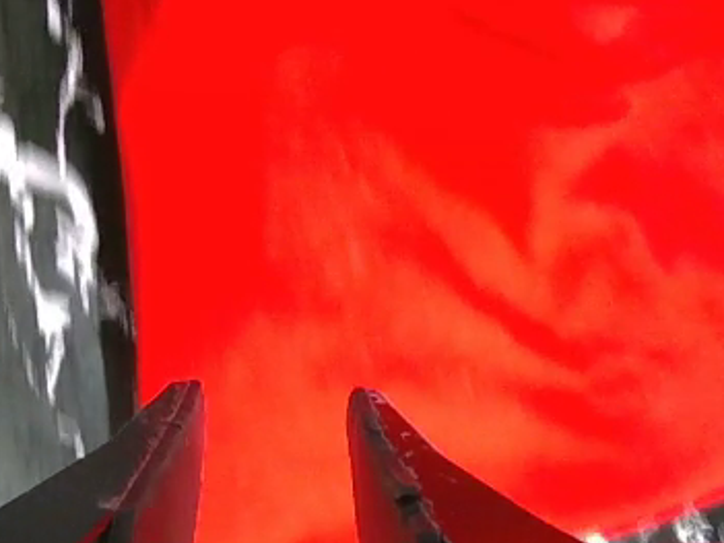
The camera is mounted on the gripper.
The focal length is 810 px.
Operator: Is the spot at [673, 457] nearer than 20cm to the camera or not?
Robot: no
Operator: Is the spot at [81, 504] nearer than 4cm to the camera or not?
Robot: no
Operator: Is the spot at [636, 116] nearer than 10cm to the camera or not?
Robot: no
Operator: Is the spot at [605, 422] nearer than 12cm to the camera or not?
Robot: no
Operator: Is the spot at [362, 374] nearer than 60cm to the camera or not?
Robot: yes
